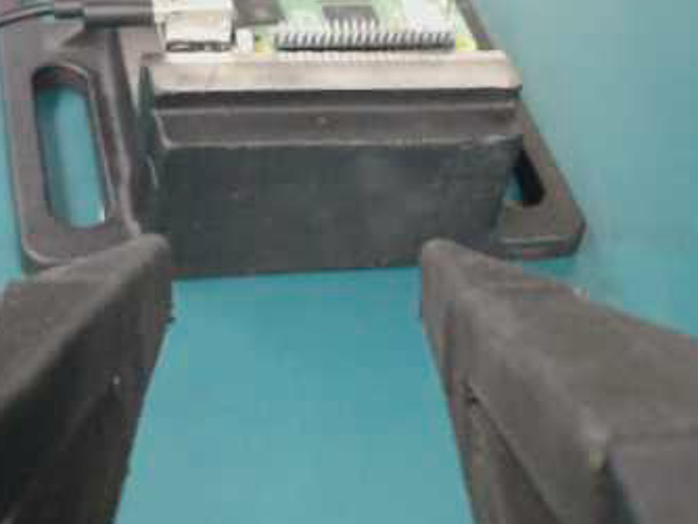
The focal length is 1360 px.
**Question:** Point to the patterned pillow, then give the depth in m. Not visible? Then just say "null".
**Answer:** null

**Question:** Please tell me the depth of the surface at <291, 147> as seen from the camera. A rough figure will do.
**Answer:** Looks like 0.34 m.

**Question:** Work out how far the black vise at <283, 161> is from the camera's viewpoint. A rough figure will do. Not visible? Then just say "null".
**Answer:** Depth: 0.35 m.

